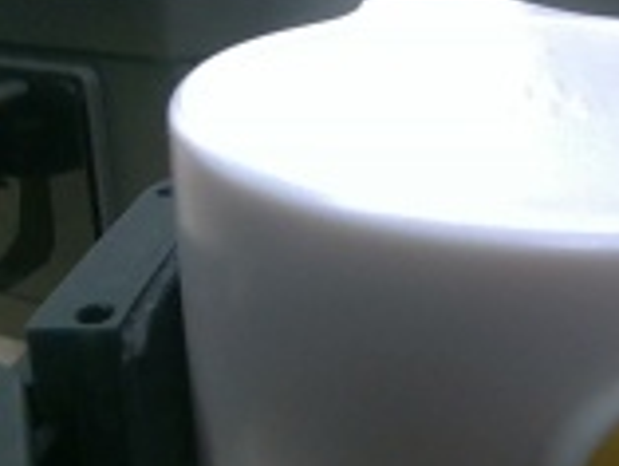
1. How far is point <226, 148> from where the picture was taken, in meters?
0.064 m, roughly.
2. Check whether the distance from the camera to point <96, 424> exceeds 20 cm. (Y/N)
N
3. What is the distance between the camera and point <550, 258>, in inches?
I'd say 2.1 in.
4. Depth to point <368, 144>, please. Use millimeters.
It's about 64 mm away.
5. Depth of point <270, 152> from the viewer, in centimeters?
The camera is 6.3 cm from point <270, 152>.
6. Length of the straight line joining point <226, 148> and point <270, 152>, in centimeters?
Estimated: 0.3 cm.
